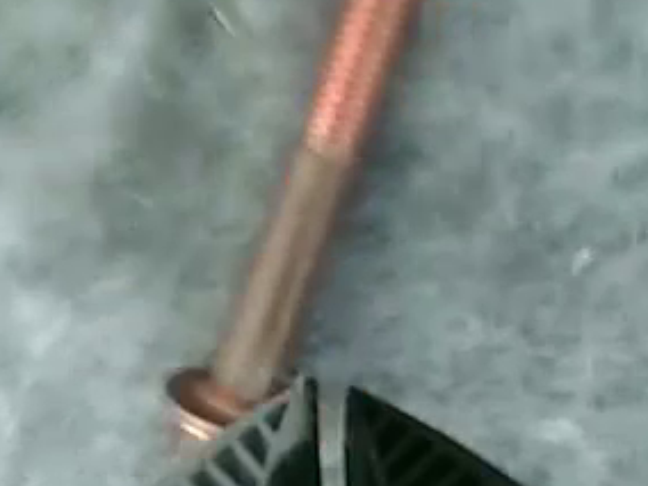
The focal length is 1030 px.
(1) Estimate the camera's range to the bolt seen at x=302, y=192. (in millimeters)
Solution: 132
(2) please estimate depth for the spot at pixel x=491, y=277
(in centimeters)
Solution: 13.4
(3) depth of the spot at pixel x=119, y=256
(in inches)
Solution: 5.5
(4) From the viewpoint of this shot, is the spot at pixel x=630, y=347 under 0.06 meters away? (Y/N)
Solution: N.
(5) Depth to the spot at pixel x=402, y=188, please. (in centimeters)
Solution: 13.3
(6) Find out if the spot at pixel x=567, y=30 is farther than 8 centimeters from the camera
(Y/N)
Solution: Y.
